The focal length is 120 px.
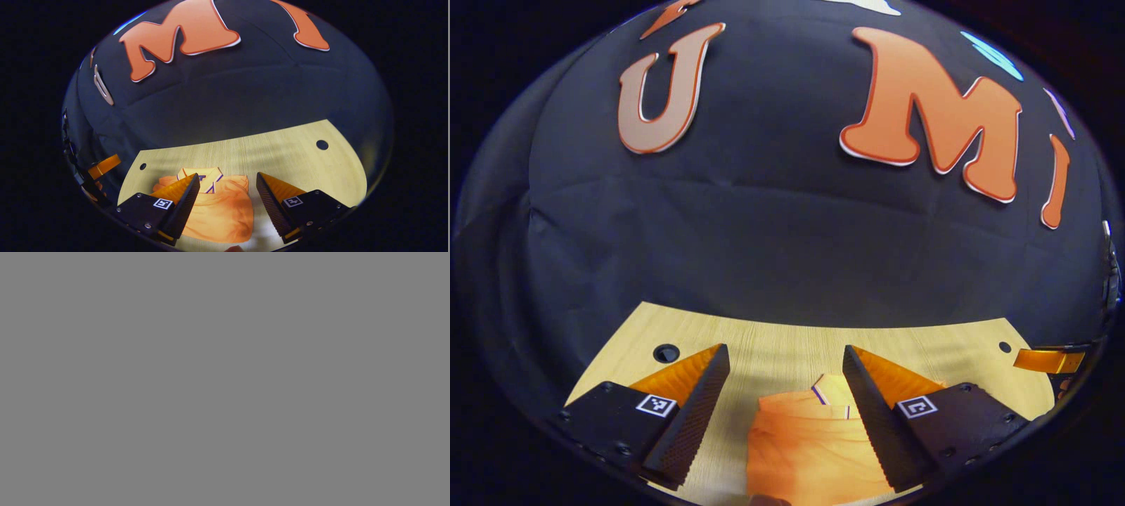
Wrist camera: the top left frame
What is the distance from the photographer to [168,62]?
0.744 feet

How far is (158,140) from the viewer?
0.489m

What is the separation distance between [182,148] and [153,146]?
19.8 cm

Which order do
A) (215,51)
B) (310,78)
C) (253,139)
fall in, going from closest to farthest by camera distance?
(215,51) < (310,78) < (253,139)

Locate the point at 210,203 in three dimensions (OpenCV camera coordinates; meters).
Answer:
(-0.040, 0.240, 0.249)

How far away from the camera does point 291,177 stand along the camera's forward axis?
25.2cm

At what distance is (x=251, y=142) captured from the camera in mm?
420

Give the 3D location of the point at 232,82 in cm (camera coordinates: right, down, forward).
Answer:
(2.1, -14.4, 28.7)

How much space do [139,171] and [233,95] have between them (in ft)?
1.990

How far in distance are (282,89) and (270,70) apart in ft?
0.253

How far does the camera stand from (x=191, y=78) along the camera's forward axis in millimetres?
273

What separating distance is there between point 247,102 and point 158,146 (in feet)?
1.684

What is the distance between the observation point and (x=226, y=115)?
376 mm

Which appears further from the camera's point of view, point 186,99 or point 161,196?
point 186,99

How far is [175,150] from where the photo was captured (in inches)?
19.45

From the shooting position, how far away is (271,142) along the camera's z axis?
389 mm

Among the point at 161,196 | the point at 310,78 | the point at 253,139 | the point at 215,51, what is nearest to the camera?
the point at 161,196

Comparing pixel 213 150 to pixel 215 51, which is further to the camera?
pixel 213 150

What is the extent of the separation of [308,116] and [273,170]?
11.45 inches

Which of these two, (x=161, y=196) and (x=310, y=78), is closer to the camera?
(x=161, y=196)

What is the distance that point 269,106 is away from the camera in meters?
0.344

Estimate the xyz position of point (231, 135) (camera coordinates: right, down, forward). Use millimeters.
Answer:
(27, 30, 452)

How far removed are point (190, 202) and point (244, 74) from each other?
322 mm
